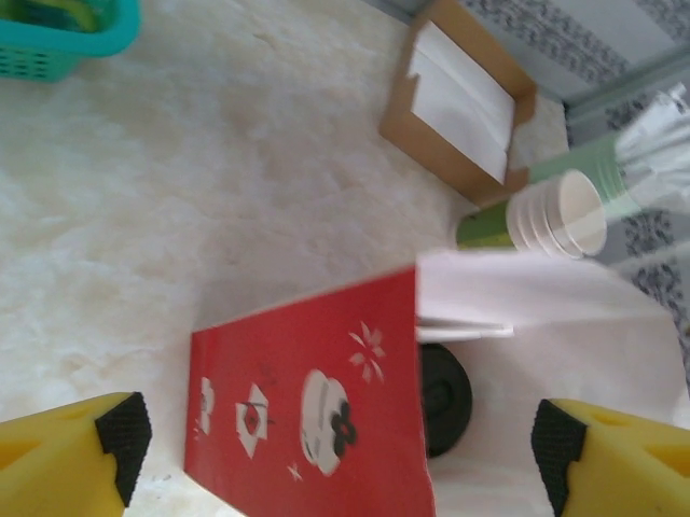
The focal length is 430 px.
Which lies at the greater depth: the brown napkin box at (464, 102) or the point at (684, 229)? Tell me briefly.
The point at (684, 229) is further away.
Which object, the point at (376, 45) or the point at (204, 310), has more distance to the camera? Tell me briefly.
I'd go with the point at (376, 45).
i need the depth for the point at (129, 437)
Tell me briefly.
Close to 8.8 cm.
Could you work out the distance between the brown napkin box at (464, 102) and the point at (388, 256)? Tell me briefly.
It's about 25.8 cm.
Report the depth value at the point at (510, 170). Tell me briefly.
Close to 60.1 cm.
From where this photo was taken, how far away is the point at (526, 208)? Tell me briefly.
The camera is 43.9 cm from the point at (526, 208).
In the actual world, the point at (204, 310) is how far from the point at (684, 229)? Tell me briefly.
75.4 cm or so.
